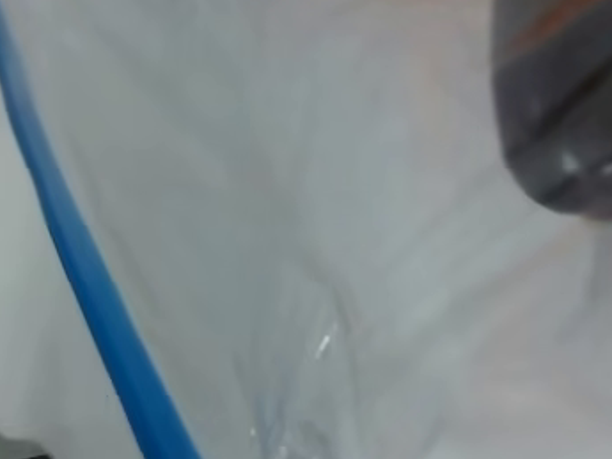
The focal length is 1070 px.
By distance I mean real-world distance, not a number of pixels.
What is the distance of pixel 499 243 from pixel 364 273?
52mm

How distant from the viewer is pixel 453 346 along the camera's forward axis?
318 millimetres

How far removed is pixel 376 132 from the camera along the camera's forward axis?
345 millimetres

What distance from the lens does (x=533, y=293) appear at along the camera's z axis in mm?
299

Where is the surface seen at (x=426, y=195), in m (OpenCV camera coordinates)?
(0.036, -0.010, 0.329)

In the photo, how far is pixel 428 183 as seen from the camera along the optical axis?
329 mm

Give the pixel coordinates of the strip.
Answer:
(119, 362)

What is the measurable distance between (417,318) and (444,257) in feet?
0.067

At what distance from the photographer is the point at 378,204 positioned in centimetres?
34.3

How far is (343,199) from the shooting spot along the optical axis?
0.354 m

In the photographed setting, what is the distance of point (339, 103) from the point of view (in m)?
0.357

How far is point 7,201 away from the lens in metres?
0.567

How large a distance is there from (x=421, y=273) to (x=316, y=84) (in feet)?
0.261

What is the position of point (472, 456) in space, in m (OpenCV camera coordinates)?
(0.047, 0.065, 0.309)

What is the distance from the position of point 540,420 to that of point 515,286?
1.47 inches

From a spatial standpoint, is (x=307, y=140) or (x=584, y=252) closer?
(x=584, y=252)

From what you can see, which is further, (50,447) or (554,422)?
(50,447)
